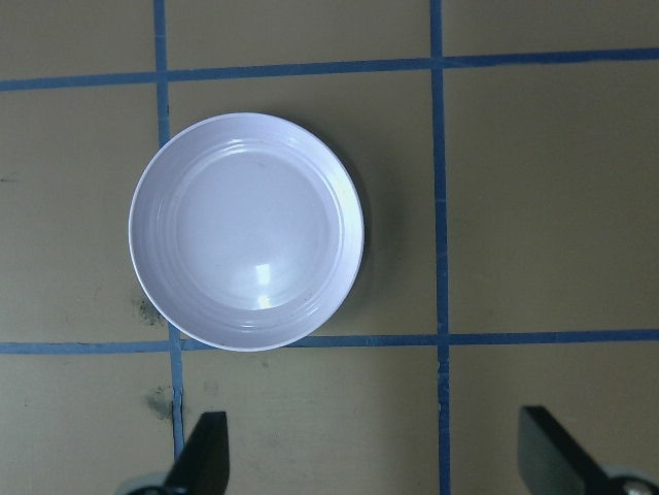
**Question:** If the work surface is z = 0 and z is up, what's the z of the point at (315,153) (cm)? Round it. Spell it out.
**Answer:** two centimetres

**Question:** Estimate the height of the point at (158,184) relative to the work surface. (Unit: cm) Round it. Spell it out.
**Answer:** two centimetres

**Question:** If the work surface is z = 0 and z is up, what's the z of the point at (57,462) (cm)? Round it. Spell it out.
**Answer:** zero centimetres

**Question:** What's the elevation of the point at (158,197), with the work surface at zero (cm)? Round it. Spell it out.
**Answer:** two centimetres

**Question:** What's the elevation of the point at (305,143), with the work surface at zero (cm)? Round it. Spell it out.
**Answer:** two centimetres

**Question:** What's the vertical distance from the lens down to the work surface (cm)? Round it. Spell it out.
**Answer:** forty-two centimetres

